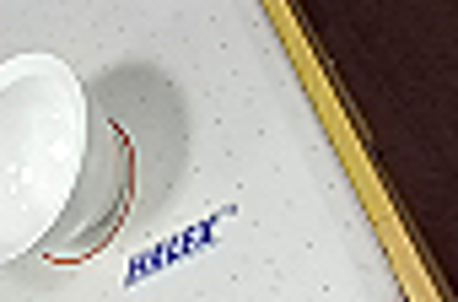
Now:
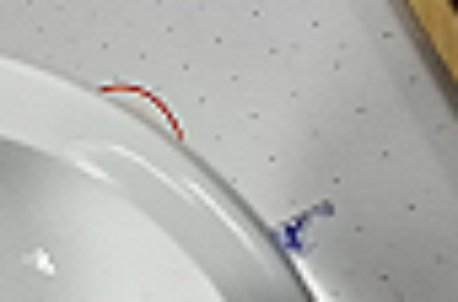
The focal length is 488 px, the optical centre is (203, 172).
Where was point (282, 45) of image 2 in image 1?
[212, 88]
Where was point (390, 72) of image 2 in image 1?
[284, 108]
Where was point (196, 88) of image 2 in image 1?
[149, 118]
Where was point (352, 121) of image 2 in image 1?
[256, 142]
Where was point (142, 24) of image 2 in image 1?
[116, 69]
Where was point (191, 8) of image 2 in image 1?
[153, 59]
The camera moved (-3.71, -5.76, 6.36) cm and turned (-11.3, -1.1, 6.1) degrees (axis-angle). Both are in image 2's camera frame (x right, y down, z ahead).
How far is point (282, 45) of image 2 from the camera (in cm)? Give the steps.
Same point in image 1: (212, 88)
Lens distortion: small
Corrected for the turn = (212, 88) rotated by (11.3, 1.1, -6.1) degrees = (207, -17)
Shift in x = 207 - 282 = -75 px
Pixels from centre = 207 - 203 = 4 px
Depth = (focal length * move right - pixels from centre * move ahead) / shift = (488 * (-3.71) - 4 * 6.36) / (-75) = (-1810.48 - 25.44) / (-75) = -1835.92 / (-75) = 24.5 cm
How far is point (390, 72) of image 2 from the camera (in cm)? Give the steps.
Same point in image 1: (284, 108)
Lens distortion: small
Corrected for the turn = (284, 108) rotated by (11.3, 1.1, -6.1) degrees = (285, -3)
Shift in x = 285 - 390 = -105 px
Pixels from centre = 285 - 203 = 82 px
Depth = (focal length * move right - pixels from centre * move ahead) / shift = (488 * (-3.71) - 82 * 6.36) / (-105) = (-1810.48 - 521.52) / (-105) = -2332 / (-105) = 22.2 cm
